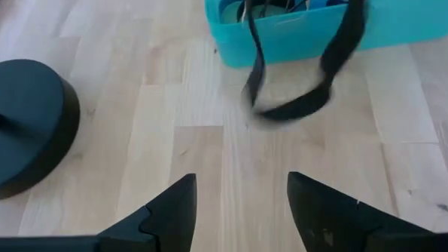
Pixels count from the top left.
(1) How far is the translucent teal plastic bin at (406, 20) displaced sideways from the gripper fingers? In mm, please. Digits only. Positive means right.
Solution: +160
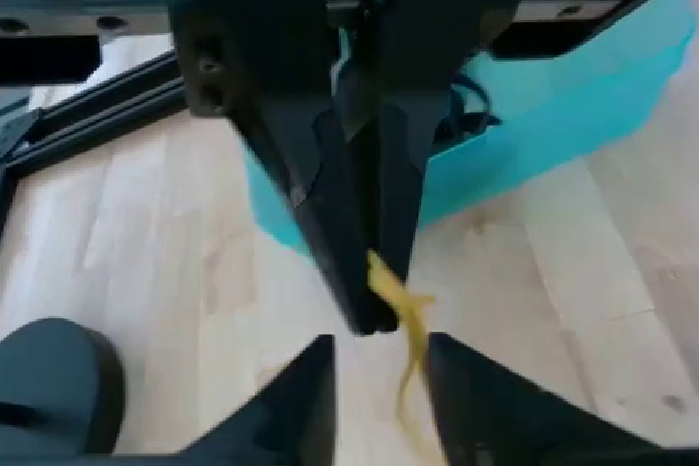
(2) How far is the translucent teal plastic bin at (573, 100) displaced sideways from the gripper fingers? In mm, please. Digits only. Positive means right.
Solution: +114
